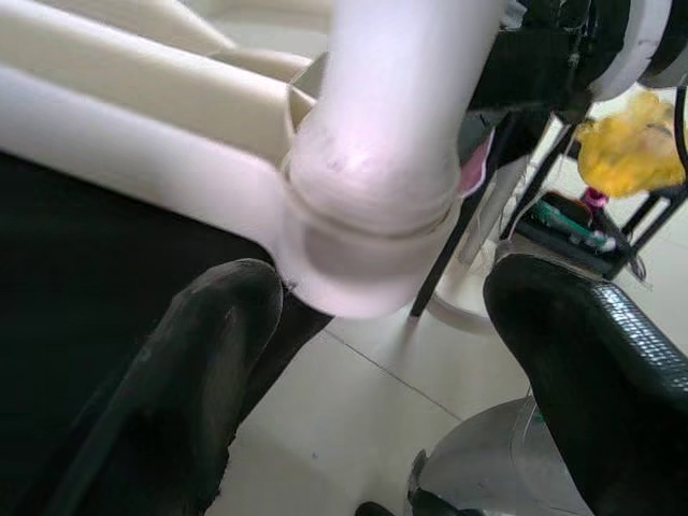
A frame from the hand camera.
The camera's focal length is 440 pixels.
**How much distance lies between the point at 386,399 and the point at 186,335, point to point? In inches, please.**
approx. 33.1 inches

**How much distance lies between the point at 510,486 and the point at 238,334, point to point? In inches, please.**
approx. 14.8 inches

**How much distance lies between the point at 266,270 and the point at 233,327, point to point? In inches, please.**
approx. 0.8 inches

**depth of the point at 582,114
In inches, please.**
approx. 7.4 inches

